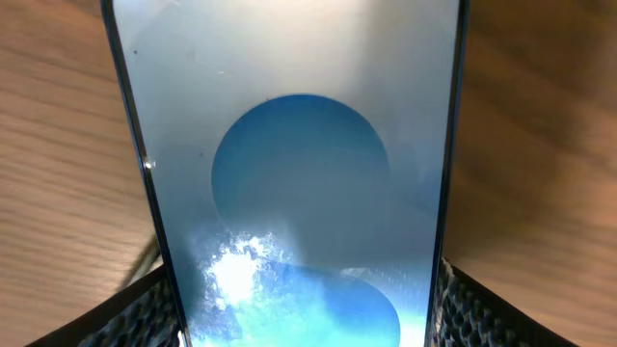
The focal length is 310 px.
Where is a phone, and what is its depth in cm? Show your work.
Pixel: (290, 94)
Opposite edges: (142, 173), (448, 173)
Span in the image = 448 - 142 = 306 px
Actual span: about 7.1 cm
Distance from the camera = focal length * actual span / span in the image = 310 * 7.1 / 306 = 7.2 cm
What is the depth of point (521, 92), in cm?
7.9
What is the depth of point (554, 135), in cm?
8.3
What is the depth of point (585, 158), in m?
0.086
